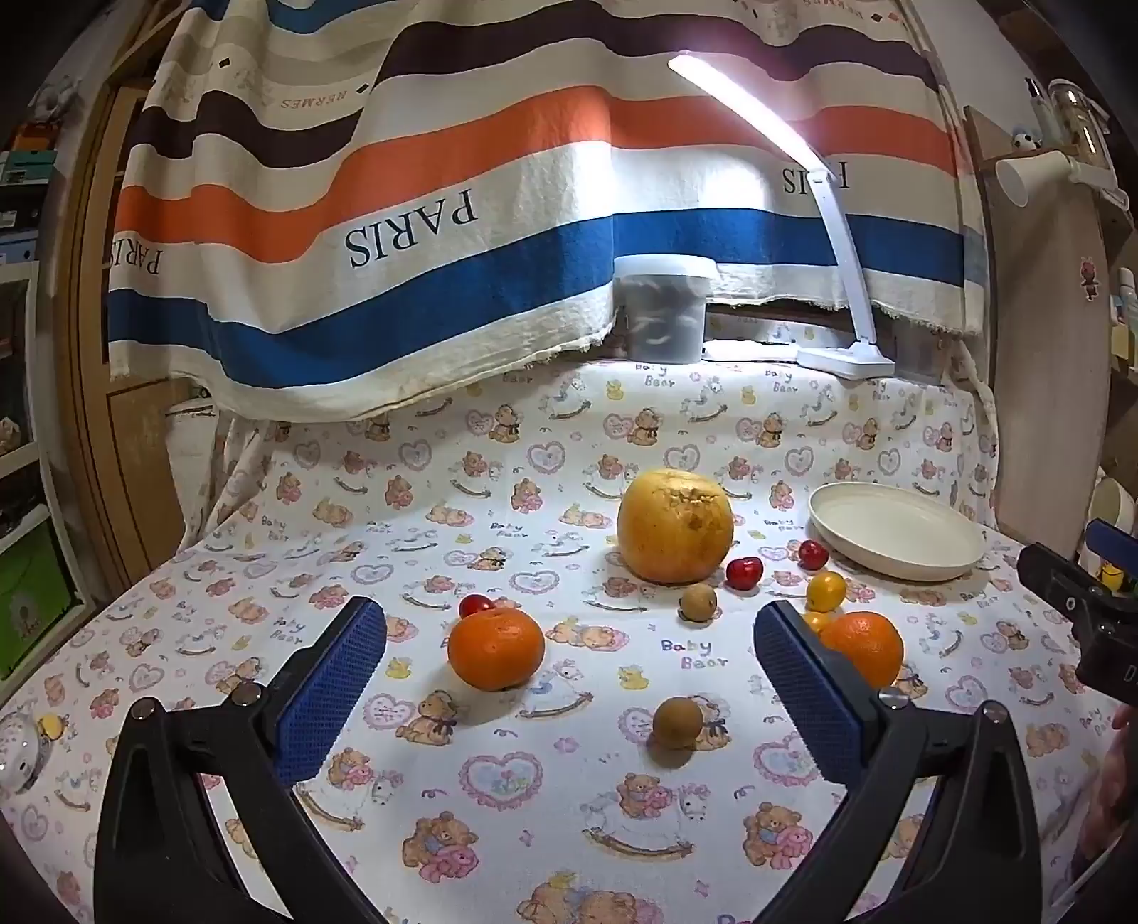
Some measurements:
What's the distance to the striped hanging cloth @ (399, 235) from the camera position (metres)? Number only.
0.325
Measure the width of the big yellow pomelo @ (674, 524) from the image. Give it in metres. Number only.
0.082
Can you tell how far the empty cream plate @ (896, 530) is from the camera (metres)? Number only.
0.340
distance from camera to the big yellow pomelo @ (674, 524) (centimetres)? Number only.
27.7
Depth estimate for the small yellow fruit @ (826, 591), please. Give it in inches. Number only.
9.7
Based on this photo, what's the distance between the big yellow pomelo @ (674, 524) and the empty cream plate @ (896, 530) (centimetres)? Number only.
26.5
